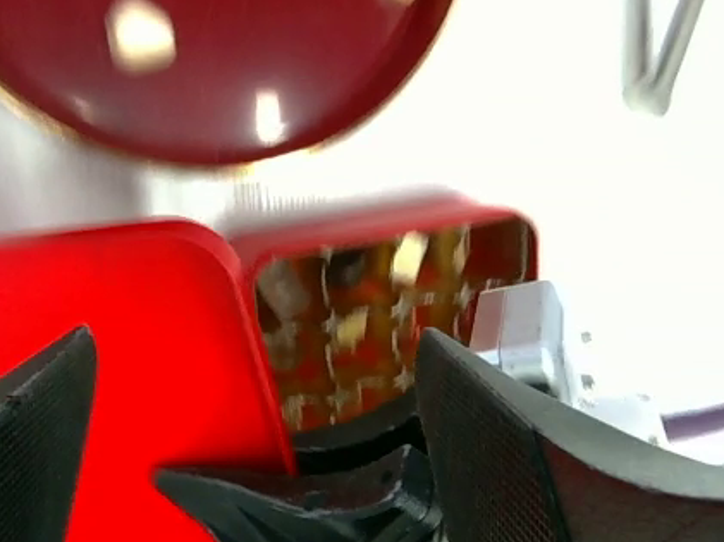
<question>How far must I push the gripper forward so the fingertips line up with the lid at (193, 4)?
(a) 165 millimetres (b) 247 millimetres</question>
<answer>(b) 247 millimetres</answer>
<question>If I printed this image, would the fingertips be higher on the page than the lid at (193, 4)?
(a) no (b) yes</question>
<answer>(a) no</answer>
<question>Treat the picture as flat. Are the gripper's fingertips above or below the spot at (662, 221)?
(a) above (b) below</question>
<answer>(b) below</answer>
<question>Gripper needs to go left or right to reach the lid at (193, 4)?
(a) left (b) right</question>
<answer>(a) left</answer>
